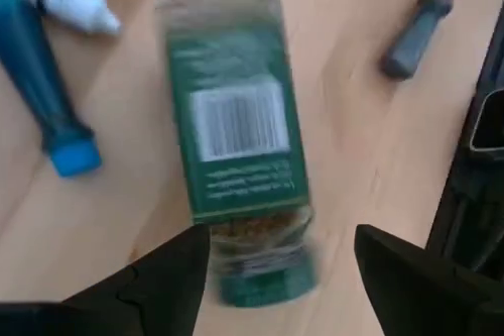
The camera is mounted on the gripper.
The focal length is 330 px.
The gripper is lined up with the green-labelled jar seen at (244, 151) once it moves 13 mm left and 30 mm up.
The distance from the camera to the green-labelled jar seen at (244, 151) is 104 mm.
